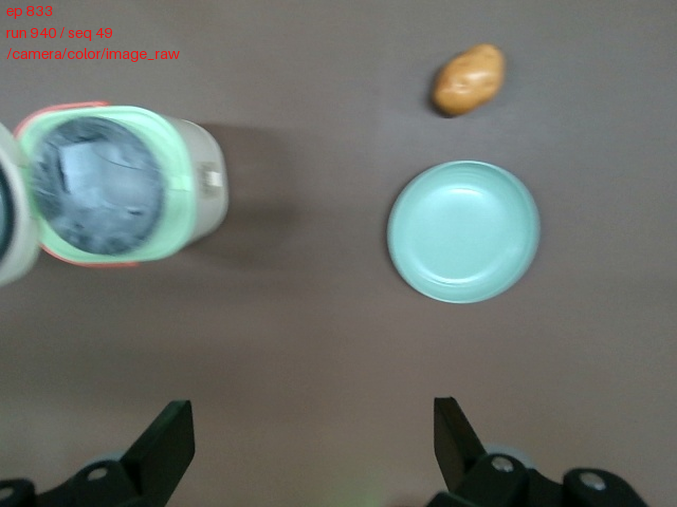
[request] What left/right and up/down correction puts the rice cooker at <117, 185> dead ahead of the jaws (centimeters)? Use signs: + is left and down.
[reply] 21.8, -8.9
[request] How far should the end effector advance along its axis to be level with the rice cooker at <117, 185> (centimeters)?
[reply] 26.5
